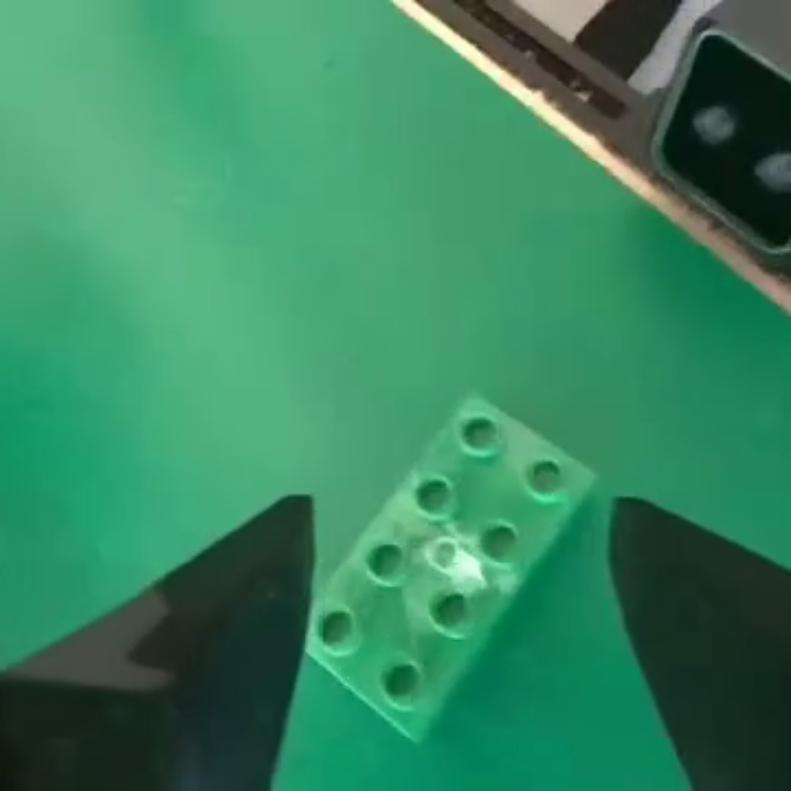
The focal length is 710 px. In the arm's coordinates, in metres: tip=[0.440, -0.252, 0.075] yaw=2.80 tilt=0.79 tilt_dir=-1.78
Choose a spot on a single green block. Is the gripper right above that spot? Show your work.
Single green block: at (447, 565)
Where the gripper would land: (473, 568)
Gap right in the picture: about -0.005 m
Gap up in the picture: about 0.001 m
Picture right, in the arm's axes = (cos(yaw), sin(yaw)) = (cos(2.80), sin(2.80)) = (-0.942, 0.335)
Picture up, in the arm's axes = (-sin(yaw), cos(yaw)) = (-0.335, -0.942)
Move = gap right * picture right + gap up * picture up = -0.005 * (-0.942, 0.335) + 0.001 * (-0.335, -0.942) = (0.004, -0.003) m
New position = tip + move = (0.440, -0.252) + (0.004, -0.003) = (0.444, -0.255) m
Distance to move = sqrt(0.004^2 + (-0.003)^2) = 0.005 m
Lined up (within 0.02 m)? 0.005 < 0.02, so yes
